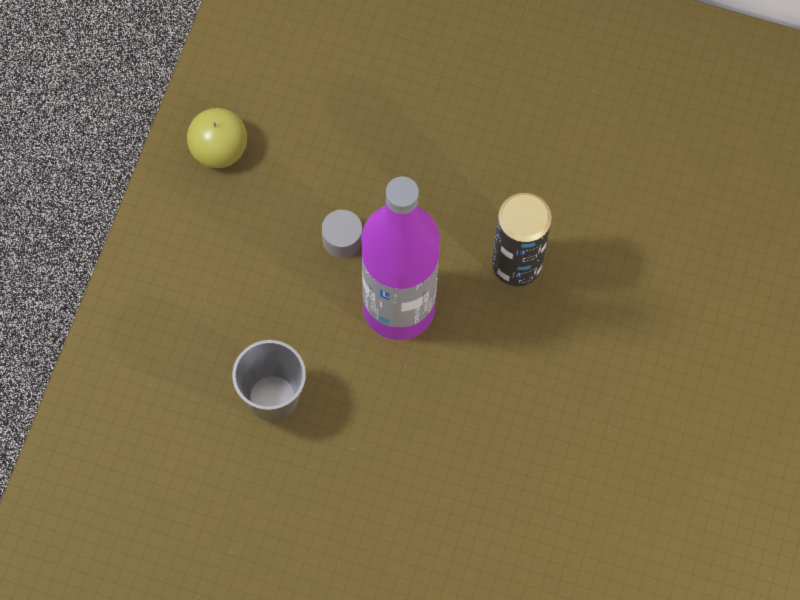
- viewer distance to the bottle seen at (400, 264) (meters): 2.0
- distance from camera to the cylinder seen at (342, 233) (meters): 2.2
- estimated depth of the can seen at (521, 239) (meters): 2.1
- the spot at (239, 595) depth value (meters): 2.1
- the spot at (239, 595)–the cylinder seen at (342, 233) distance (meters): 0.4
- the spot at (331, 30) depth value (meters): 2.3
